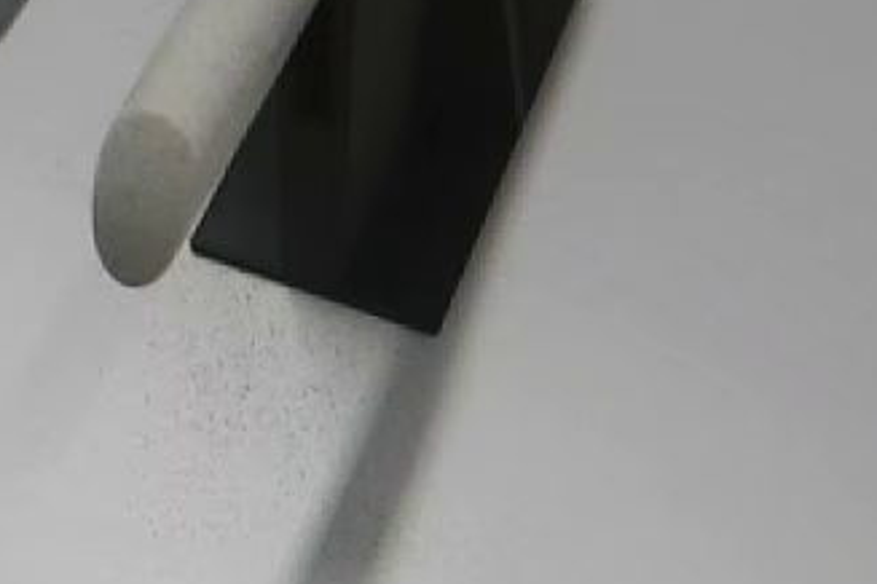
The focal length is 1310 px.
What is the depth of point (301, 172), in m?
0.34
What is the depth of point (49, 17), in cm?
42.8
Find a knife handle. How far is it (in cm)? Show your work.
Position in the image: (210, 79)
Edge pixels: (160, 44), (264, 100)
Apparent size = √((264 − 160)² + (100 − 44)²) = 118 px
Actual size ≈ 2.1 cm
Depth = focal length × actual size ÷ apparent size = 1310 × 2.1 ÷ 118 = 23.3 cm
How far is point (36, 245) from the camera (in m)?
0.39
